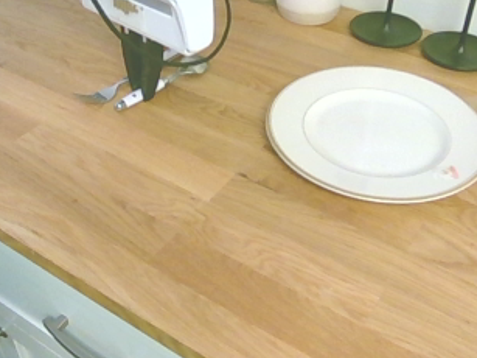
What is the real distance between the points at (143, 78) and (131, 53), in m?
0.033
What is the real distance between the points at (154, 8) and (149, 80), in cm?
10.8
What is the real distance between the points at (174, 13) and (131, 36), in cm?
10.2
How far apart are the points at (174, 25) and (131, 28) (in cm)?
8.9
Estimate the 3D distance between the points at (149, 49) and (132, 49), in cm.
3.3
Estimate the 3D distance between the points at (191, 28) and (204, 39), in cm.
2.5
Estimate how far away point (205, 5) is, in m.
0.645
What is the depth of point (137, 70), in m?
0.753
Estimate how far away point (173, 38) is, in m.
0.664
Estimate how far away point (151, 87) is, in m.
0.758
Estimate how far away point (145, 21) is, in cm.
68.5
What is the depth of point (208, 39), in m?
0.666
